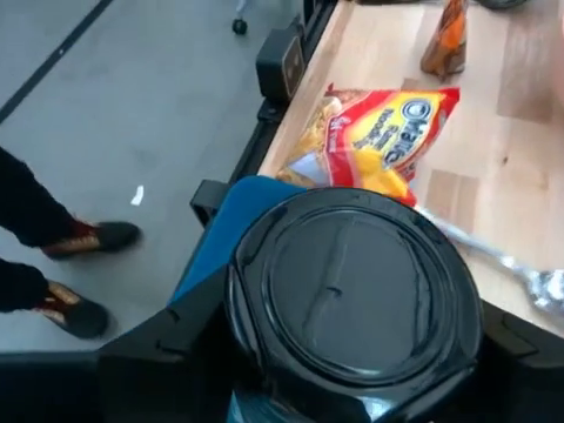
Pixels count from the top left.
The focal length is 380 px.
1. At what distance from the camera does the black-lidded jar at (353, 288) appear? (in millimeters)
It's 63 mm away.
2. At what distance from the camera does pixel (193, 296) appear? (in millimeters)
About 79 mm from the camera.
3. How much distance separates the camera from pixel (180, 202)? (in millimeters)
The depth is 1315 mm.
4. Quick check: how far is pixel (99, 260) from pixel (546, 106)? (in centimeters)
Estimated: 124.9 cm.
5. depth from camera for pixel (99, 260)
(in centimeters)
Pixel (99, 260) sits about 123.7 cm away.
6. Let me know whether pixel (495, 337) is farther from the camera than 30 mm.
Yes
